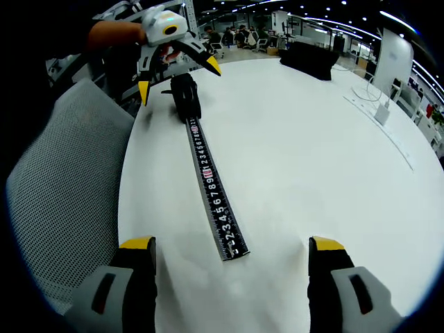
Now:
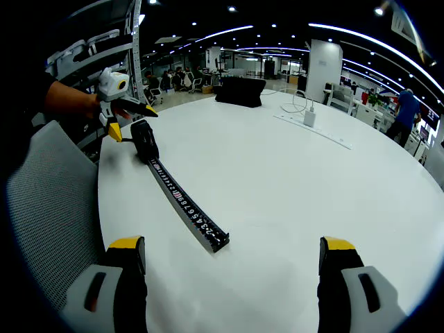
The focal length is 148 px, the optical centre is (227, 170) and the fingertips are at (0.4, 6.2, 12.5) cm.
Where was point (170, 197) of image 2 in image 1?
[198, 174]
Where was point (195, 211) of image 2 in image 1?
[222, 202]
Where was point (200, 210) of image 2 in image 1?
[227, 204]
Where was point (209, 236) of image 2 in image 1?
[227, 243]
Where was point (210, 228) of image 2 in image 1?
[232, 233]
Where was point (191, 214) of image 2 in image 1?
[216, 205]
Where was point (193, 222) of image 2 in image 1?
[215, 218]
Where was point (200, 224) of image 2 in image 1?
[222, 223]
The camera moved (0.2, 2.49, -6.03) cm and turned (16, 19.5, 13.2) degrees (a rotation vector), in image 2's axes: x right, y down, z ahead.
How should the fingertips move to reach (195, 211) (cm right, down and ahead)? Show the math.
Same point in image 1: (222, 202)
Lens distortion: small
With the camera's turn undone = (222, 202) rotated by (-16, -19.5, -13.2) degrees = (180, 260)
Parallax in y = 260 - 211 = 49 px
Pixels from centre = 260 - 170 = 90 px
Depth = (focal length * move down - pixels from centre * move ahead) / parallax = (148 * 2.49 - 90 * (-6.03)) / 49 = (368.52 - (-542.7)) / 49 = 911.22 / 49 = 18.6 cm
Right of the camera: about -4.3 cm
Down from the camera: about 5.4 cm
Offset = (right, down, depth) - fingertips = (-4.3, 5.4, 18.6) - (0.4, 6.2, 12.5) = (-4.7, -0.8, 6.1) cm
Would closing now pinch that exact spot? no
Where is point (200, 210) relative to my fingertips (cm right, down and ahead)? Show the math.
Same point in image 1: (227, 204)
Lens distortion: small
With the camera's turn undone = (227, 204) rotated by (-16, -19.5, -13.2) degrees = (186, 261)
Parallax in y = 261 - 210 = 51 px
Pixels from centre = 261 - 170 = 91 px
Depth = (focal length * move down - pixels from centre * move ahead) / parallax = (148 * 2.49 - 91 * (-6.03)) / 51 = (368.52 - (-548.73)) / 51 = 917.25 / 51 = 18.0 cm
Right of the camera: about -3.5 cm
Down from the camera: about 5.1 cm
Offset = (right, down, depth) - fingertips = (-3.5, 5.1, 18.0) - (0.4, 6.2, 12.5) = (-3.9, -1.1, 5.5) cm
Would closing now pinch that exact spot? no
